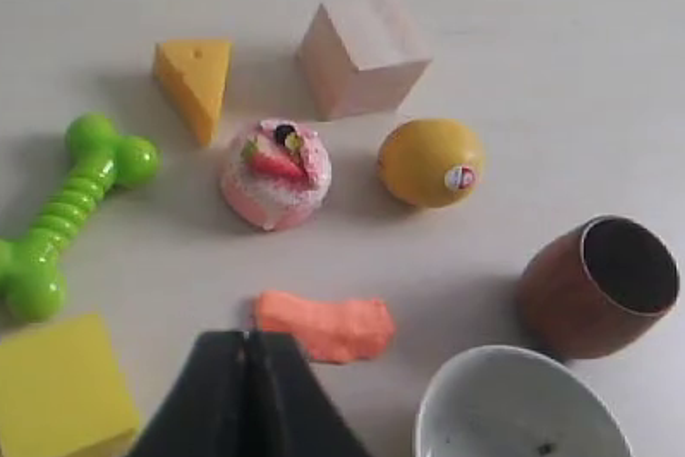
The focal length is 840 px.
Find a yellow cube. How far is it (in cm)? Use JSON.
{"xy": [60, 413], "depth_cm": 38.7}
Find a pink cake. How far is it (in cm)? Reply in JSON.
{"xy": [277, 172], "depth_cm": 50.3}
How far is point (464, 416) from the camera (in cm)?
48.7
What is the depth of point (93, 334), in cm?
41.1
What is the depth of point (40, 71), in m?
0.561
